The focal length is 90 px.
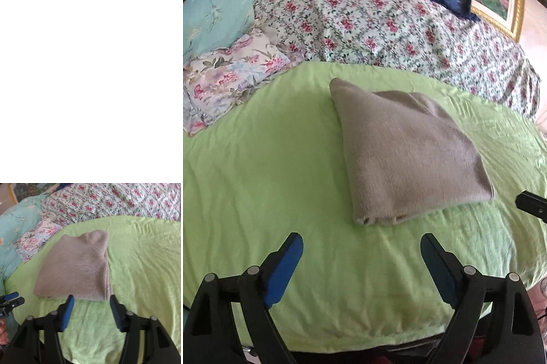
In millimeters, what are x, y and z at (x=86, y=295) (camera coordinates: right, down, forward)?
(-9, 49, 186)

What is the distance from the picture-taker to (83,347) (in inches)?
5.25

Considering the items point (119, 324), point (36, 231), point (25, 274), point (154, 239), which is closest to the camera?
point (119, 324)

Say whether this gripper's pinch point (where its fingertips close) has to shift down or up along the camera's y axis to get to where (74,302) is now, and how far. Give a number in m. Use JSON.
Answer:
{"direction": "down", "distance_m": 0.037}

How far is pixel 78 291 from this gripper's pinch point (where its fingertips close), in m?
0.073

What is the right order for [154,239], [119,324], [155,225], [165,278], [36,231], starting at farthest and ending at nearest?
[36,231], [155,225], [154,239], [165,278], [119,324]

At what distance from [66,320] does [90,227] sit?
508 mm

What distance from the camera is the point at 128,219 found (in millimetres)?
403

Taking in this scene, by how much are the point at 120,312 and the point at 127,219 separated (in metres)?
0.524

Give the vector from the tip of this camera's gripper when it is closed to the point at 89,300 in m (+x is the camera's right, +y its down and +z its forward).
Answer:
(-0.004, 0.029, 0.074)

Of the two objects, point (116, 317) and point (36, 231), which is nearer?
point (116, 317)

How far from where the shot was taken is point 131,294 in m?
0.184

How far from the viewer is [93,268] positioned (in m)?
0.208

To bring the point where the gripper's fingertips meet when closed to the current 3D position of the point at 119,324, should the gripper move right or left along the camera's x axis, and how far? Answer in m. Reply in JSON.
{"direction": "right", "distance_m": 0.025}

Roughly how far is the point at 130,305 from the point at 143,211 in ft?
1.884

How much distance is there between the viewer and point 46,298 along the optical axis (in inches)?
9.51

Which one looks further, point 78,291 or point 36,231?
point 36,231

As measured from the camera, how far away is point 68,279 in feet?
0.725

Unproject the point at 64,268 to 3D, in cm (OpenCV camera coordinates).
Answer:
(-7.4, -1.3, 23.6)

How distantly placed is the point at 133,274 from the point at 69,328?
0.217 metres

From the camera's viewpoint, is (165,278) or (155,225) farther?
(155,225)

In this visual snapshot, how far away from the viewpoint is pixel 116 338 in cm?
13.1

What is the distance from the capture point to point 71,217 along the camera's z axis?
56.4cm

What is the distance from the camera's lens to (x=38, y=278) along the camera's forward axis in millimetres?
254

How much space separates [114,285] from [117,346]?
0.147 meters

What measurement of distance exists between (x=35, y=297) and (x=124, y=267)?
0.327 m

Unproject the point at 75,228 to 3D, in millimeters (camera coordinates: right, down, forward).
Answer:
(-100, -306, 524)
